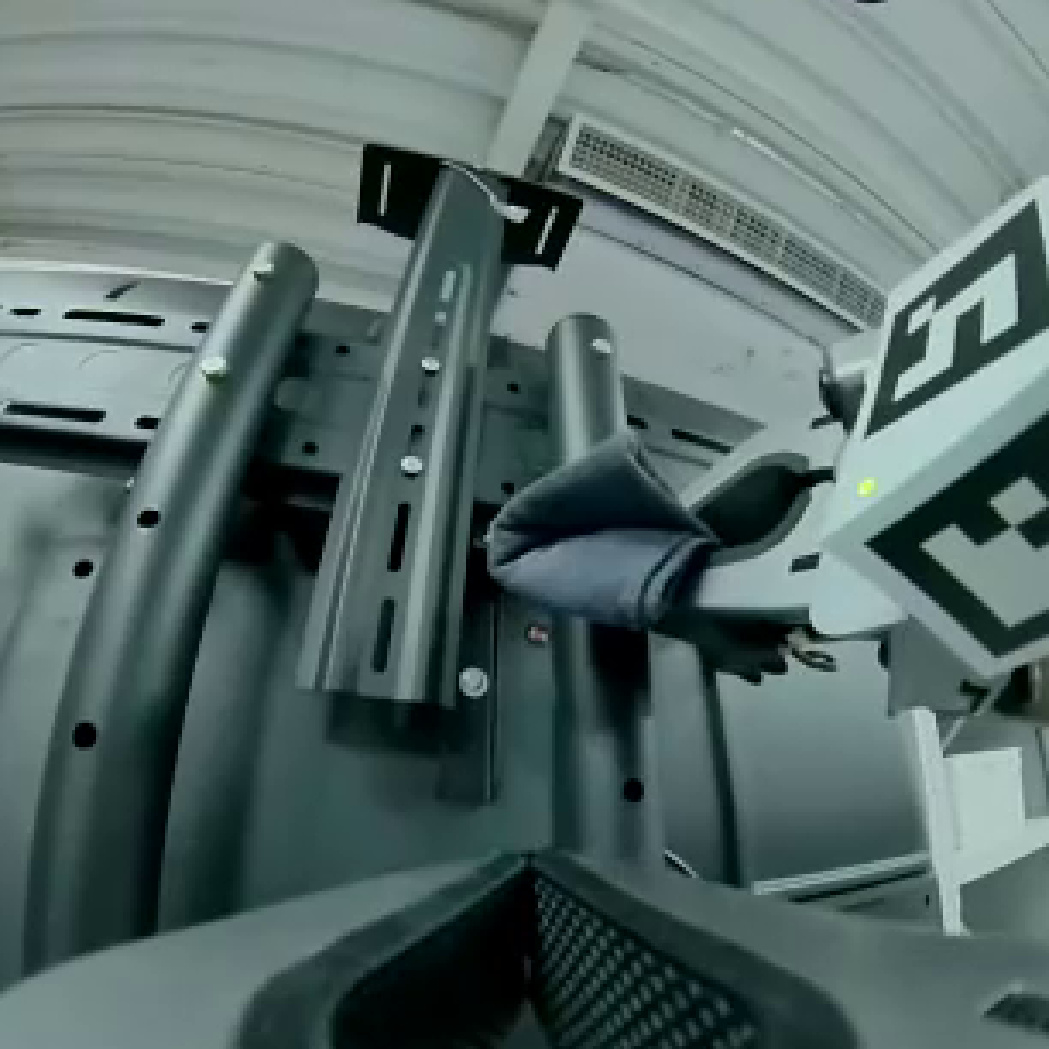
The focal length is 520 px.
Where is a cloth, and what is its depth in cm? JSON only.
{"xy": [594, 539], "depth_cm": 18.1}
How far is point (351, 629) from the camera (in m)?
0.242
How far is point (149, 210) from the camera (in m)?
1.286
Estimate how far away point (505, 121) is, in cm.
103.7
